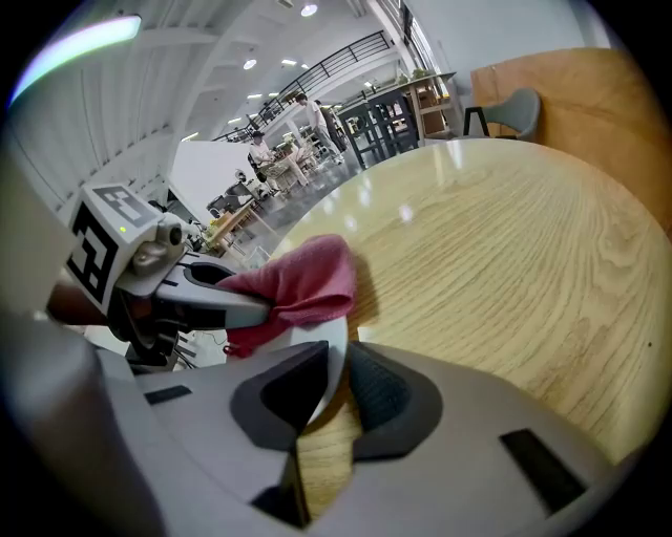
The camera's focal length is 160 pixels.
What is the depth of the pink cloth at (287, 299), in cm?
15.1
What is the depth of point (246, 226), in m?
3.337
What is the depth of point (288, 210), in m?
2.719
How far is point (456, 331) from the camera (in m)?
0.079
